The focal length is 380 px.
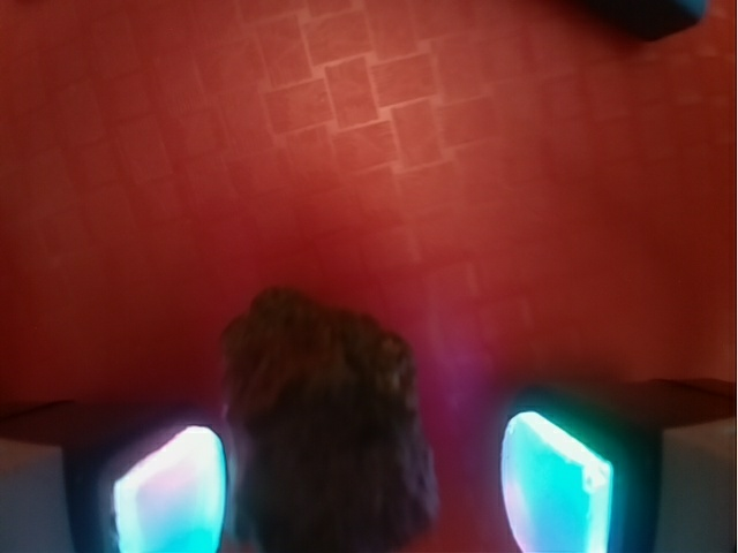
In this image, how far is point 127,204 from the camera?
0.065 metres

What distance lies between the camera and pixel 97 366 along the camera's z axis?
67mm

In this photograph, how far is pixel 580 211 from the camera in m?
0.070

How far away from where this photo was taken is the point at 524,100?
6.6 centimetres

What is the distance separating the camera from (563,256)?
71 millimetres

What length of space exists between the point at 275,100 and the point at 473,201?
0.128ft

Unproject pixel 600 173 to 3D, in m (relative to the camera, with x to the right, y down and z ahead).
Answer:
(0.047, -0.021, 0.069)

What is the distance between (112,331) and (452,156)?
0.069 m

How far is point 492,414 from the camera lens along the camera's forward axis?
74mm

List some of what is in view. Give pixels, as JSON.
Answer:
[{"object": "rock", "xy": [329, 426]}]

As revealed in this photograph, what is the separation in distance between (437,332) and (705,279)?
6.0cm

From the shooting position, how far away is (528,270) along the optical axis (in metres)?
0.071

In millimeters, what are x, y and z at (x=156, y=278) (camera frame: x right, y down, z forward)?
(-35, -1, 67)

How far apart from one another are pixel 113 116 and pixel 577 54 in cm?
8.3

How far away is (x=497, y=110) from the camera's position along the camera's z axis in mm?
66
